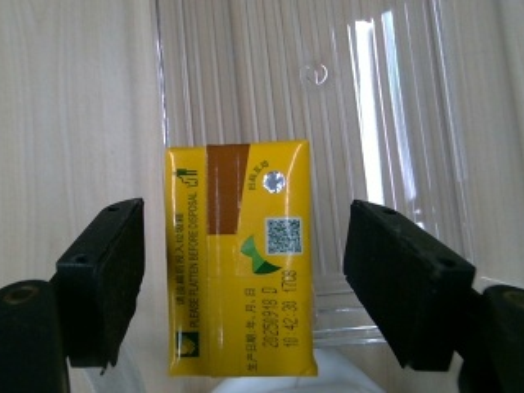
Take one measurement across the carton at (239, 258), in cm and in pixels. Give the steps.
Real size ≈ 3.8 cm
Edges: (168, 261), (310, 257)
Apparent size = √((310 − 168)² + (261 − 257)²) = 142 px
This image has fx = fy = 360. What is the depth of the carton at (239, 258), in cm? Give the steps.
Depth = focal length × real size / apparent size = 360 × 3.8 / 142 = 9.6 cm
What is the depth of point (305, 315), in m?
0.093
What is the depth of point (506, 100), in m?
0.201
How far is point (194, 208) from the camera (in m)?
0.098
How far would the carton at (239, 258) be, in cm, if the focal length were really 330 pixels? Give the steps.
Depth = focal length × real size / apparent size = 330 × 3.8 / 142 = 8.8 cm
